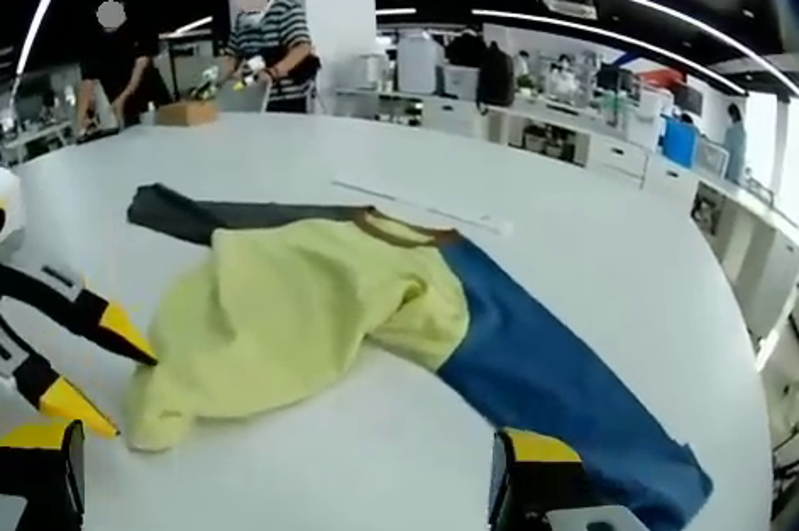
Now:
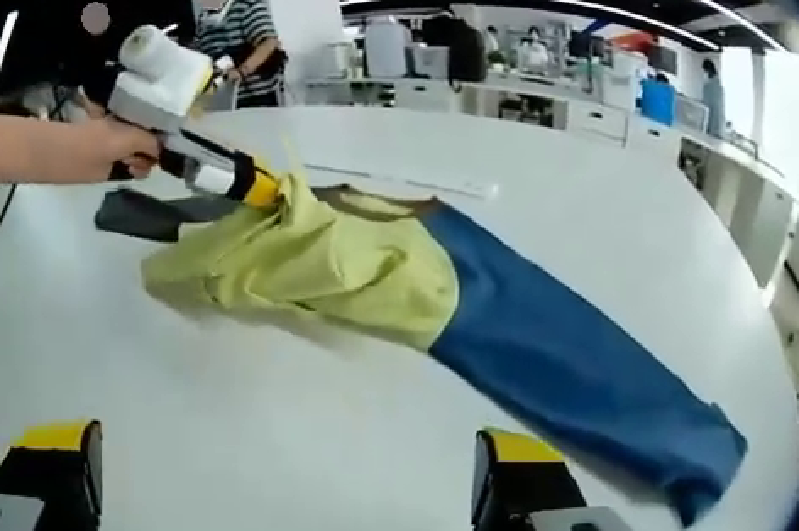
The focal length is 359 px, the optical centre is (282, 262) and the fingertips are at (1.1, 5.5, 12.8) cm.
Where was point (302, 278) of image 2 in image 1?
[327, 296]
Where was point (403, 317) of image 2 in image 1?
[417, 339]
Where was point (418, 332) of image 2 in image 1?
[429, 353]
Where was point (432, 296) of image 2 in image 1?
[445, 323]
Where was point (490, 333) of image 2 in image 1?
[493, 362]
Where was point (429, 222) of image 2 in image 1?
[447, 252]
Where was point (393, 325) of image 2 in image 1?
[407, 345]
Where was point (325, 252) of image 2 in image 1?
[351, 274]
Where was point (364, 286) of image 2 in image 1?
[385, 310]
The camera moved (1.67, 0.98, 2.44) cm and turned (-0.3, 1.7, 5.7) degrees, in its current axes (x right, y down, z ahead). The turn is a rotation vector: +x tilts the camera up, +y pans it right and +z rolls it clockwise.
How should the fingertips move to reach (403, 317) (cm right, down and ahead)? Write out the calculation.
In image 1: (417, 339)
Lens distortion: small
With the camera's turn undone = (417, 339) rotated by (0.3, -1.7, -5.7) degrees = (412, 323)
Shift in x = 412 − 403 = 9 px, too small to triangulate
Depth by eye ≈ 22.0 cm
Right of the camera ≈ 7.8 cm
Down from the camera ≈ 3.5 cm
Offset = (right, down, depth) − fingertips = (7.8, 3.5, 22.0) − (1.1, 5.5, 12.8) = (6.7, -2.0, 9.2) cm
Between the fingers? no
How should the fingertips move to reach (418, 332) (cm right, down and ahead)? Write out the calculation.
In image 1: (429, 353)
Lens distortion: small
With the camera's turn undone = (429, 353) rotated by (0.3, -1.7, -5.7) degrees = (425, 336)
Shift in x = 425 − 418 = 7 px, too small to triangulate
Depth by eye ≈ 21.1 cm
Right of the camera ≈ 8.6 cm
Down from the camera ≈ 4.4 cm
Offset = (right, down, depth) − fingertips = (8.6, 4.4, 21.1) − (1.1, 5.5, 12.8) = (7.5, -1.1, 8.3) cm
Between the fingers? no
